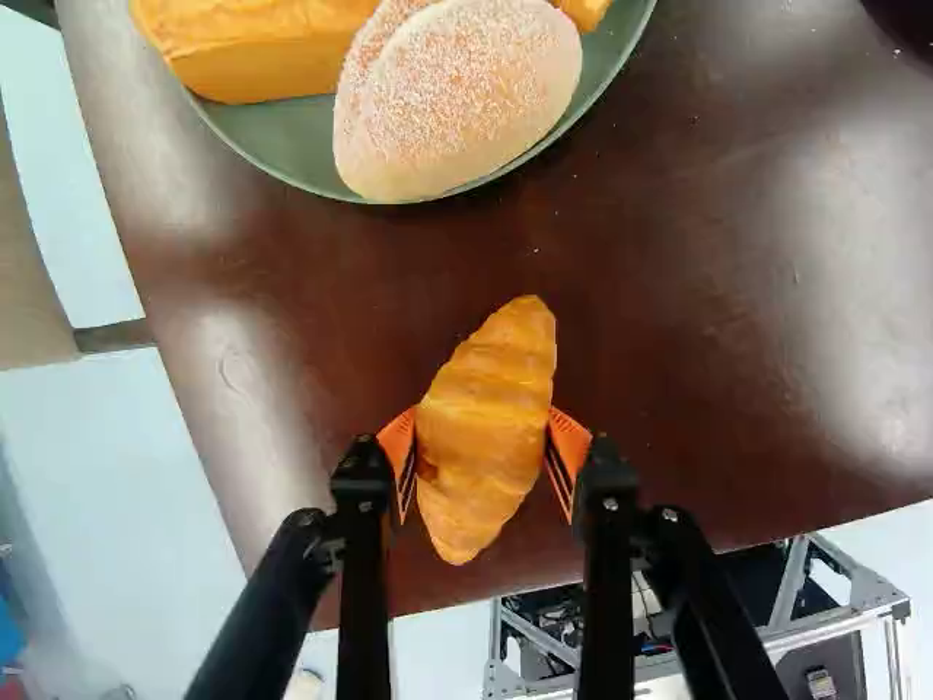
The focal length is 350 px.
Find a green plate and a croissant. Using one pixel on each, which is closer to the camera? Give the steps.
Green plate: at (283, 137), depth ≈ 17.7 cm
Croissant: at (481, 416), depth ≈ 15.1 cm
Comparison: 15.1 < 17.7
Closer to the camera: croissant
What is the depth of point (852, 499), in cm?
18.3
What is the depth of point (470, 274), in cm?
18.7
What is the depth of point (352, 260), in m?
0.191
